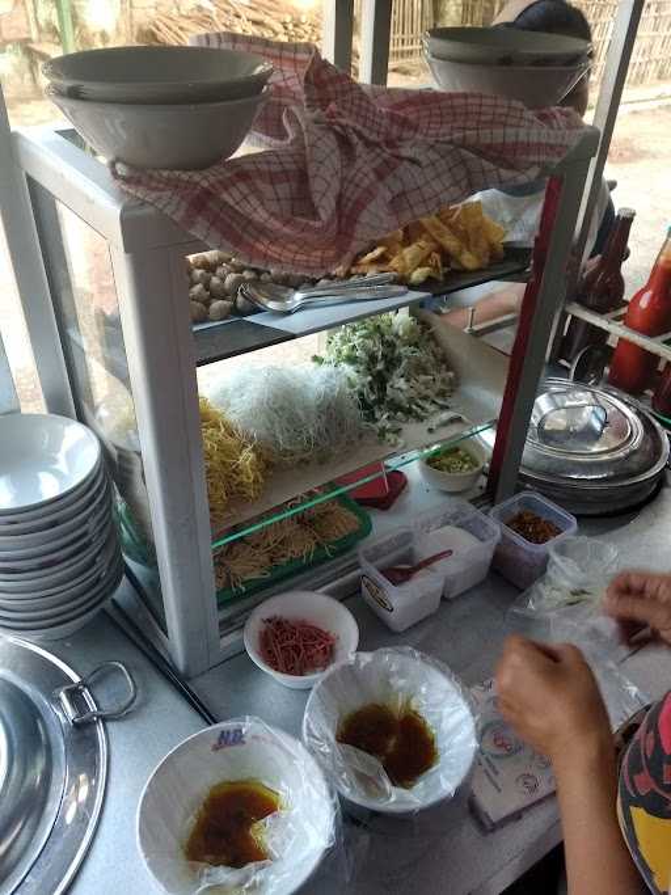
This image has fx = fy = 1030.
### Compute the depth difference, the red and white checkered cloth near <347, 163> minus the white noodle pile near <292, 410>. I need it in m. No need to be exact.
-0.25

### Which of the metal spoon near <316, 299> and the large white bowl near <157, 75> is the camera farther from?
metal spoon

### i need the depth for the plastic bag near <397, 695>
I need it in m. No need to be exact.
1.10

